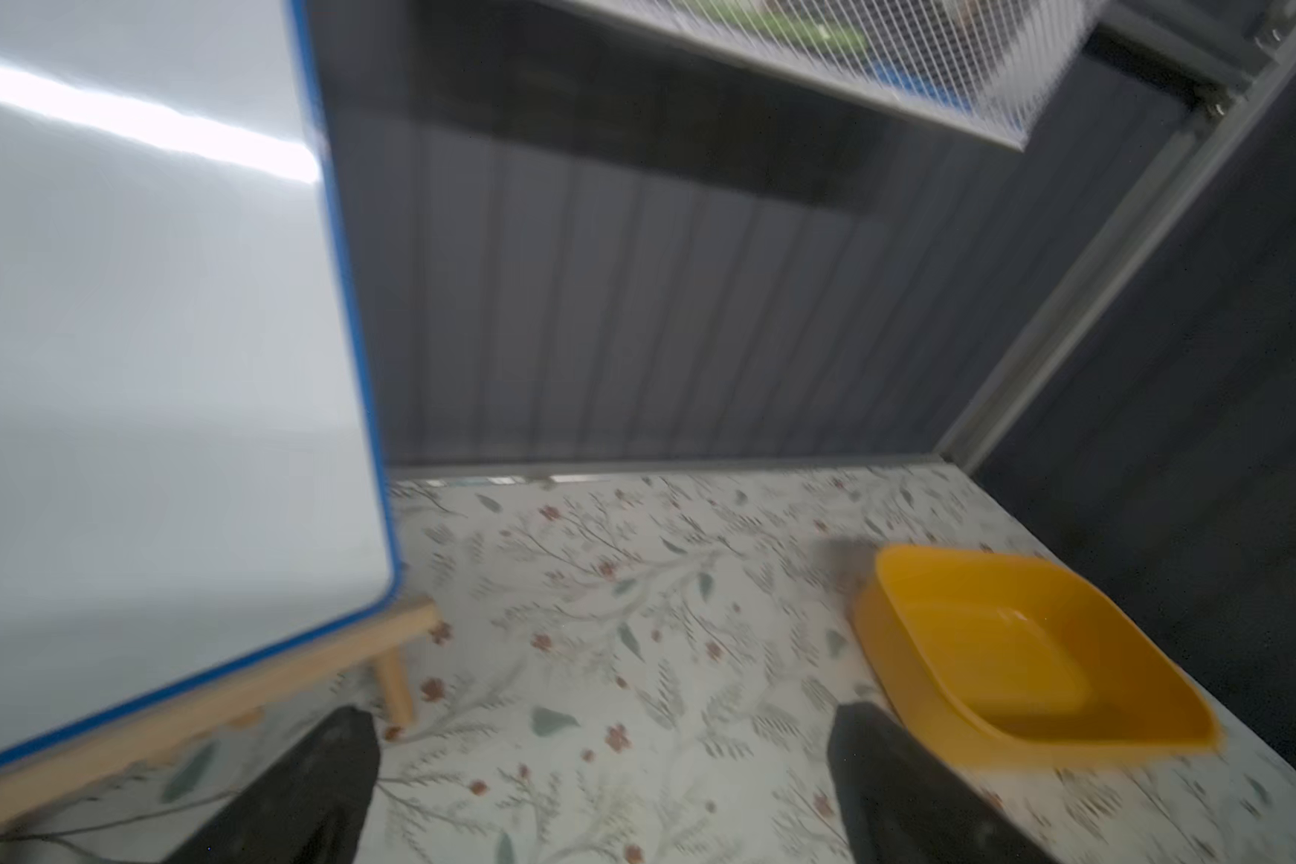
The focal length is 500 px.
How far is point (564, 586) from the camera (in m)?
0.410
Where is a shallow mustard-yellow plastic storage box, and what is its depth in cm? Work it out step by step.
Position in the image: (1022, 674)
Edges: (866, 655), (1168, 658)
Span in the image = √((1168 − 866)² + (658 − 655)²) = 302 px
Real span ≈ 24.8 cm
Distance = focal length × real span / span in the image = 500 × 24.8 / 302 = 41.1 cm
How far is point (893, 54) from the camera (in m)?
0.296
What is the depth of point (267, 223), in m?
0.208
